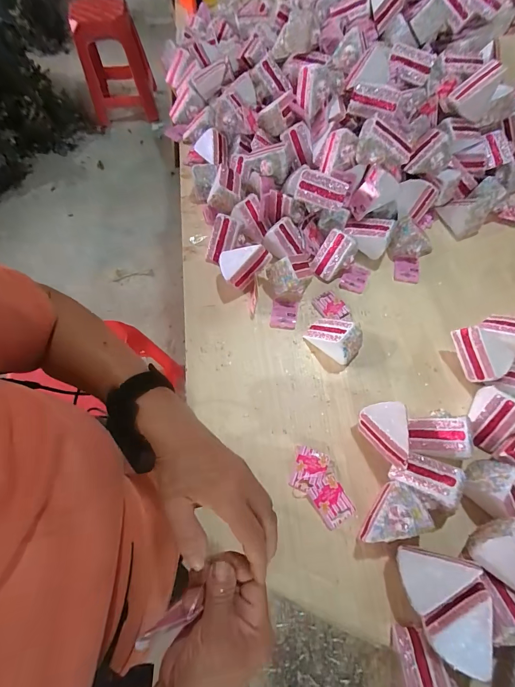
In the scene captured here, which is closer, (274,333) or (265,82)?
(274,333)

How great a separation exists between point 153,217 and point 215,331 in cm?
137.9

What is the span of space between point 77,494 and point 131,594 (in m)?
0.151

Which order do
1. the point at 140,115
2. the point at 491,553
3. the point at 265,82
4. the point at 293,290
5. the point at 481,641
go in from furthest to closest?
the point at 140,115
the point at 265,82
the point at 293,290
the point at 491,553
the point at 481,641

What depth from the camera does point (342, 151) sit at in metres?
0.630

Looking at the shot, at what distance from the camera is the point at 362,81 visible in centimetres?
66.0

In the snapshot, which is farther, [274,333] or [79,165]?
[79,165]

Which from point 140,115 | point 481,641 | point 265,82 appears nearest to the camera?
point 481,641

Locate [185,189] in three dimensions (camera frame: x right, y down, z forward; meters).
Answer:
(-0.167, -0.358, 0.766)

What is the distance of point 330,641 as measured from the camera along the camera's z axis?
0.411 metres

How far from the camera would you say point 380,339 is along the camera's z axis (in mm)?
599

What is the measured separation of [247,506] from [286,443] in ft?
0.833

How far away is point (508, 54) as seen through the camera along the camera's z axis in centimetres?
122.2

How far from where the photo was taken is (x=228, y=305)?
638 millimetres

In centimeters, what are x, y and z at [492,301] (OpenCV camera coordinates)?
(45.9, -8.3, 64.3)

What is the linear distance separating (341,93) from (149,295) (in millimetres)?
1160

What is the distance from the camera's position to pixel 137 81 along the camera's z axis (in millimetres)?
2146

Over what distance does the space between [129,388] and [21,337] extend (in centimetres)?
9.9

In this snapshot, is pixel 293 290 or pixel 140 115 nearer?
pixel 293 290

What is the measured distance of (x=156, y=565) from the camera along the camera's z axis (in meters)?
0.357

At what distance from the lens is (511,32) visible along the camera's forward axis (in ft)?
3.865

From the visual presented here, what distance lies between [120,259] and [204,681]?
1.699 m

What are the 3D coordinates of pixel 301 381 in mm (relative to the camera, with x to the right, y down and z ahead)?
(75, 66, 563)
